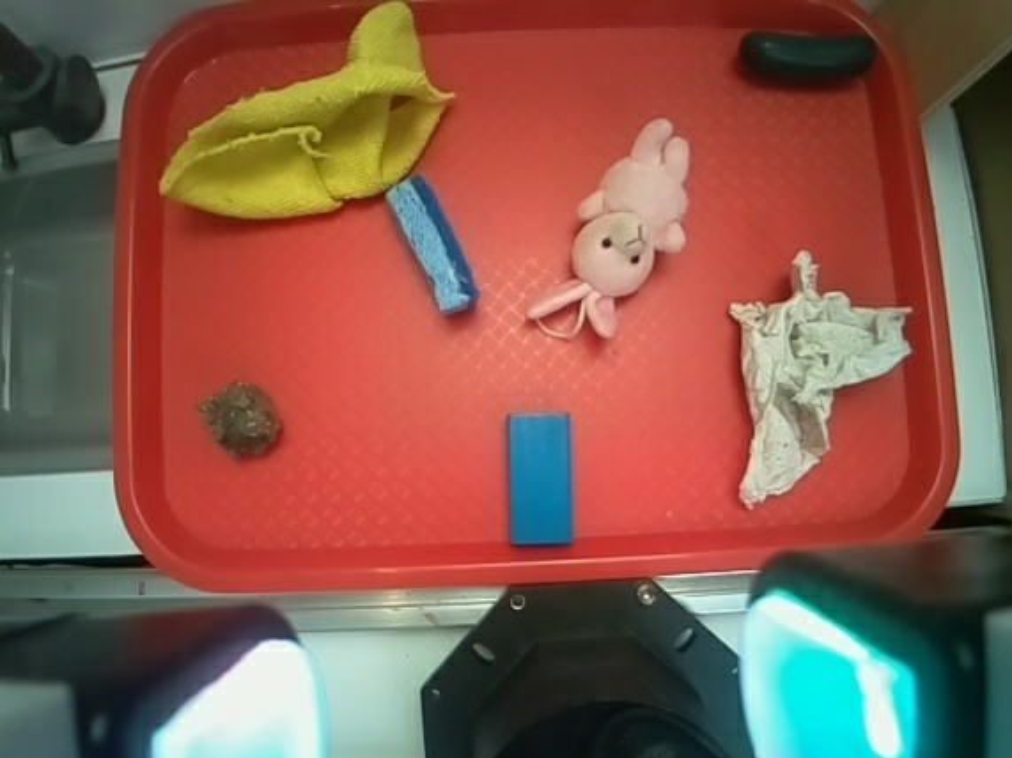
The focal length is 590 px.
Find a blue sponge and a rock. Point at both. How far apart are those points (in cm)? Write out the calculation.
Blue sponge: pixel (431, 243), depth ≈ 26.4 cm
Rock: pixel (240, 417), depth ≈ 27.2 cm
Gap in the image plane ≈ 12.1 cm
Depth gap = 27.2 − 26.4 = 0.8 cm
Distance = √(gap in the image plane² + depth gap²) = √(12.1² + 0.8²) = 12.1 cm
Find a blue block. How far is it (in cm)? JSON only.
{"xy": [537, 479], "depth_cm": 26.8}
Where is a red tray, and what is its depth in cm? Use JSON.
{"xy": [530, 549], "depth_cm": 27.2}
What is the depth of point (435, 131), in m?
0.287
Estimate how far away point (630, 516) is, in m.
0.278
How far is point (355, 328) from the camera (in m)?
0.283
